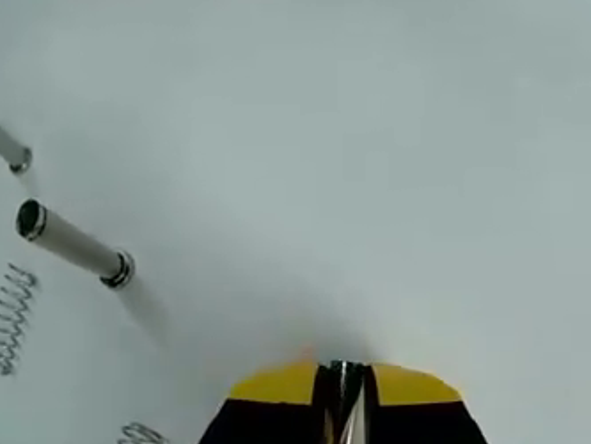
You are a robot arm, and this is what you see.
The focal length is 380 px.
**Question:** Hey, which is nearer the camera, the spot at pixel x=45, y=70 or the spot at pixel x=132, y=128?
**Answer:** the spot at pixel x=132, y=128

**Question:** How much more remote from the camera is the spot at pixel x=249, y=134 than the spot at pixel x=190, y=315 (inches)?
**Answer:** 1.1 in

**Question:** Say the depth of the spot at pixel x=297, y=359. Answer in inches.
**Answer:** 5.1 in

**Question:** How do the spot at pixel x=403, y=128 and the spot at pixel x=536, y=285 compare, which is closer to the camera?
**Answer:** the spot at pixel x=536, y=285

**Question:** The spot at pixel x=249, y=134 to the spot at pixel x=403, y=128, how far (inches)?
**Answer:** 2.7 in

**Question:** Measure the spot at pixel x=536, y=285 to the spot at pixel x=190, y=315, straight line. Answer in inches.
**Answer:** 5.5 in

